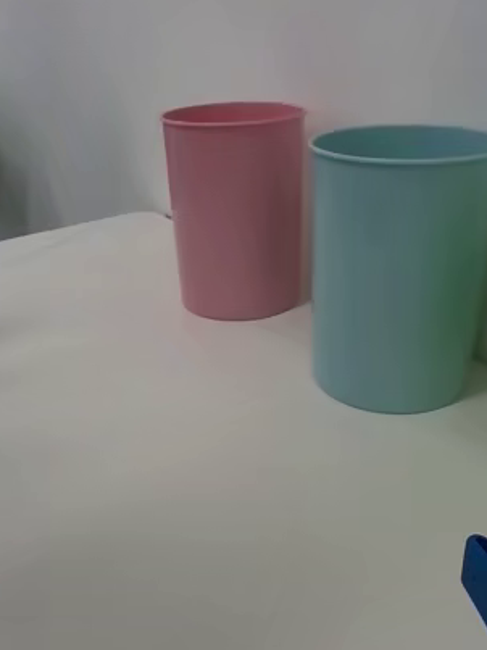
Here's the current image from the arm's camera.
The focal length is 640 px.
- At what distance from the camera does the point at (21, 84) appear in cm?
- Depth: 163.9 cm.
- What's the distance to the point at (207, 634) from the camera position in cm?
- I'd say 36.1 cm.
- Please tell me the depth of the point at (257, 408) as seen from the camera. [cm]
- The point at (257, 408) sits about 58.2 cm away.
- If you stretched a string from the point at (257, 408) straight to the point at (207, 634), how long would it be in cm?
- Roughly 24.7 cm.
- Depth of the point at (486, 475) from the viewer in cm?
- It's roughly 48.8 cm from the lens.
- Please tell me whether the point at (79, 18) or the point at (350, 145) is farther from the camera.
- I think the point at (79, 18).
